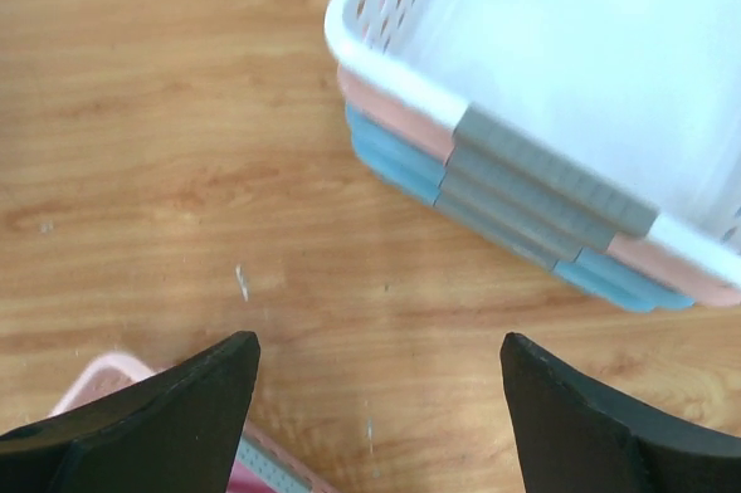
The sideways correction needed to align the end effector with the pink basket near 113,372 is sixteen centimetres to the left.
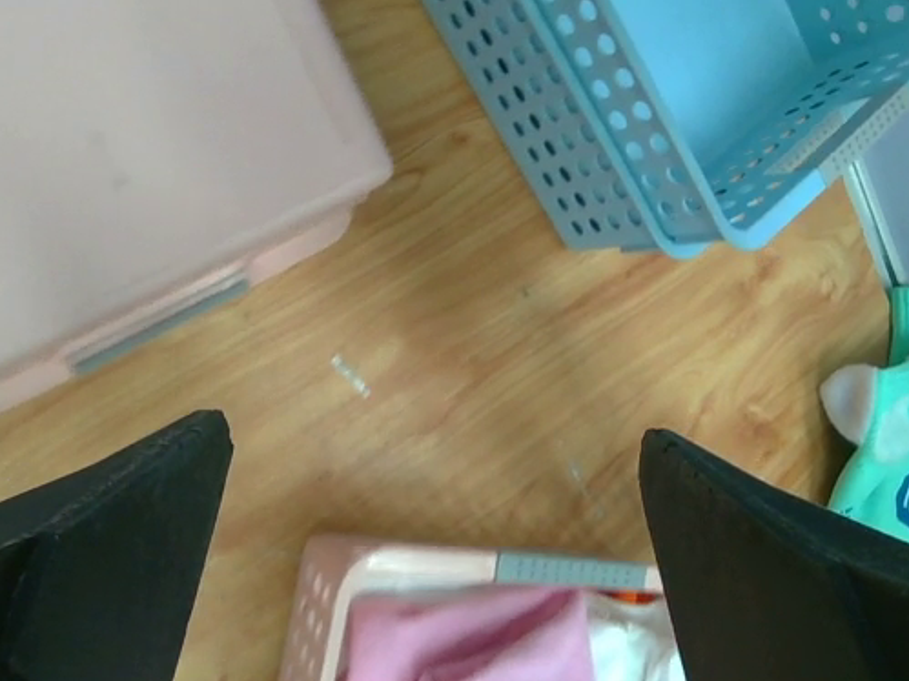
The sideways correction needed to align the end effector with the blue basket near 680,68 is thirteen centimetres to the right.
